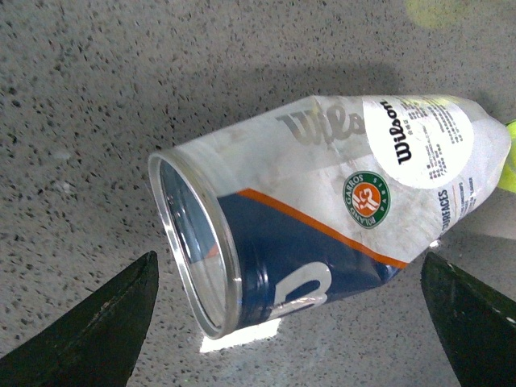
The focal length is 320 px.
> What's the along-axis gap between the gripper tips and the can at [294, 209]? I need it in millimetres.
22mm.
> what correction lines the end effector up with the can? horizontal and vertical
I need it in millimetres.
5mm right, 7mm up.
